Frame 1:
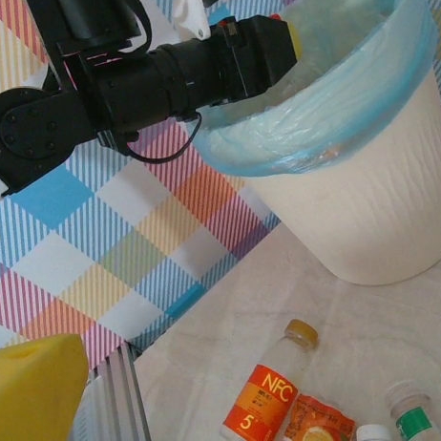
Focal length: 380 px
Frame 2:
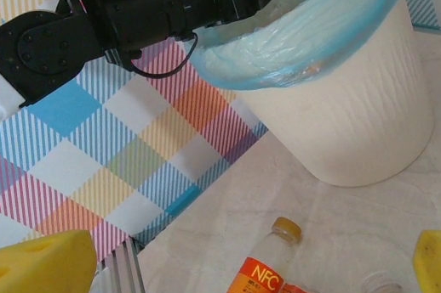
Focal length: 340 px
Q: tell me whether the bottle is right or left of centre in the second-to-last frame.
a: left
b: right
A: b
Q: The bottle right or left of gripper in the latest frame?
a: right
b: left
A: a
